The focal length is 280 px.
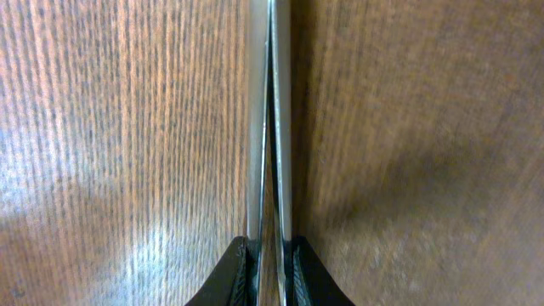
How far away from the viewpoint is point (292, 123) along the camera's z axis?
0.083 metres

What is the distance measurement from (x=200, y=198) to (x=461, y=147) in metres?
0.086

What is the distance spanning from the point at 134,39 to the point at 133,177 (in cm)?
4.3

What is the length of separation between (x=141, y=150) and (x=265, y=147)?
0.039 metres

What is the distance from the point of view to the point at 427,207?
0.094 m

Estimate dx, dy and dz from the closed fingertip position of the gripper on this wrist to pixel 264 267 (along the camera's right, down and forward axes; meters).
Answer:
(-0.002, 0.008, 0.007)

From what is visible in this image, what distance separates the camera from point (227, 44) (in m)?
0.075

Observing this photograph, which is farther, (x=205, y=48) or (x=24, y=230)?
(x=24, y=230)

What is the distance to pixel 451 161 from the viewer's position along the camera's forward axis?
0.287 ft

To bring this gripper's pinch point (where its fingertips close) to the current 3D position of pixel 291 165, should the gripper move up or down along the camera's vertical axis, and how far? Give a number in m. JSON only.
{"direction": "up", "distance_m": 0.030}

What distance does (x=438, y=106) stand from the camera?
81mm

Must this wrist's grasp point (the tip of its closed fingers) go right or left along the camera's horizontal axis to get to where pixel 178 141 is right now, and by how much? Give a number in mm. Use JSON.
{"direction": "left", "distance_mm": 28}

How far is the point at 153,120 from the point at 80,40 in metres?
0.028

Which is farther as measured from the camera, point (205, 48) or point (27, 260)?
point (27, 260)

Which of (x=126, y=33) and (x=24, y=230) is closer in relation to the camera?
(x=126, y=33)

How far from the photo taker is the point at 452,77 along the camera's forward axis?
0.255 feet

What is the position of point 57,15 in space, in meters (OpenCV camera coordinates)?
(-0.057, -0.037, 0.072)

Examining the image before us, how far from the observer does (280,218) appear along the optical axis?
9.3 centimetres

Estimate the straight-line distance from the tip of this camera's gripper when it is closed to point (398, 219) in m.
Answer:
0.046

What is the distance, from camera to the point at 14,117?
0.271 ft

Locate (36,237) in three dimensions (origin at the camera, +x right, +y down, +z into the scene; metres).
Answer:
(-0.086, 0.030, 0.099)

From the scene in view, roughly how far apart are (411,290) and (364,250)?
1.17 inches

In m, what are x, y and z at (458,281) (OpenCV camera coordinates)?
(0.073, 0.050, 0.107)

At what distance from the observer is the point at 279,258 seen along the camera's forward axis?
0.099m

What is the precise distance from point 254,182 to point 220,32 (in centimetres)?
4.6
